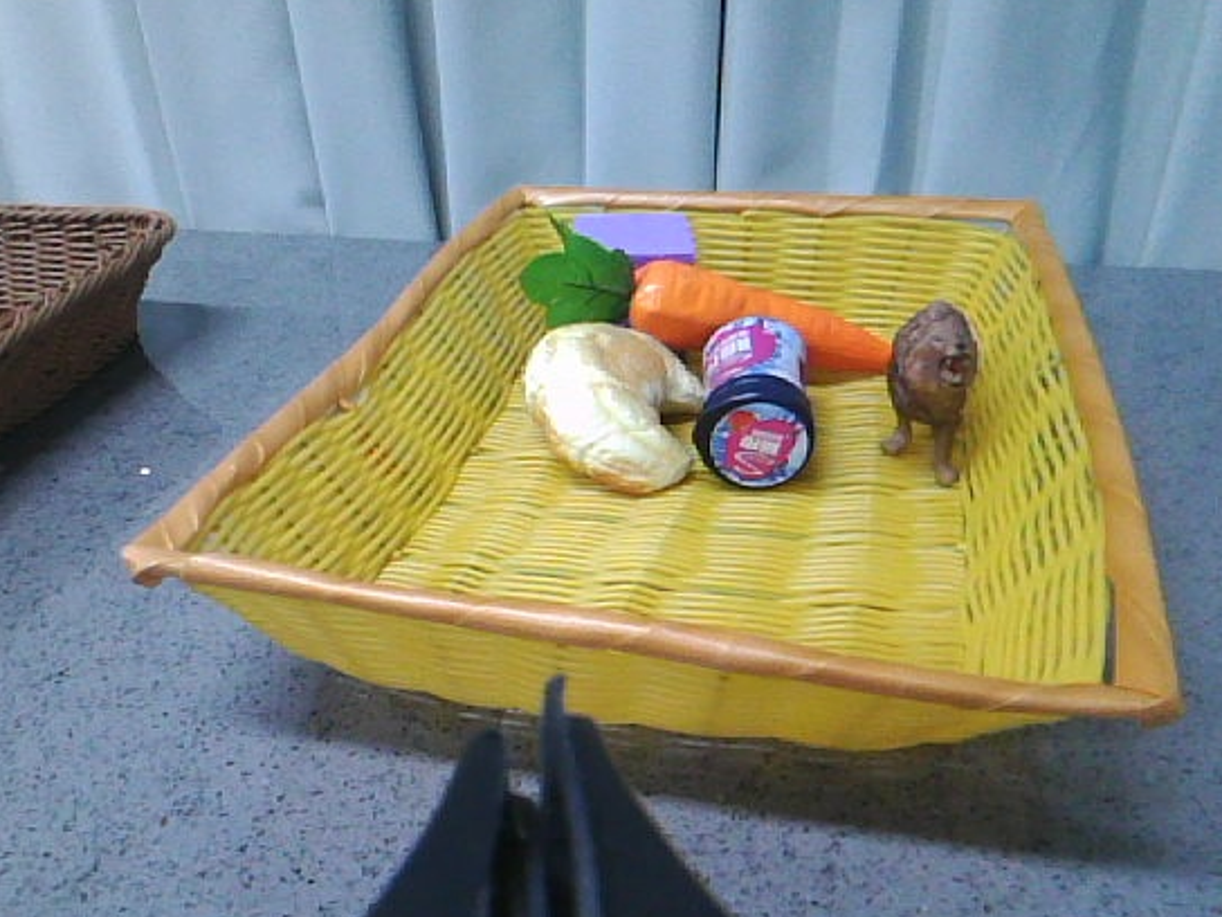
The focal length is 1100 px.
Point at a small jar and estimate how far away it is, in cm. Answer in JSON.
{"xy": [753, 432], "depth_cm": 45.5}
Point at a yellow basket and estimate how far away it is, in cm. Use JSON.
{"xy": [394, 527], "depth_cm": 44.5}
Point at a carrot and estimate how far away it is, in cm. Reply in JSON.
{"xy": [684, 302], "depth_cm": 51.5}
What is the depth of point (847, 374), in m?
0.54
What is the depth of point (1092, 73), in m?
0.64
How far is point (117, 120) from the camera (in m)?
0.82
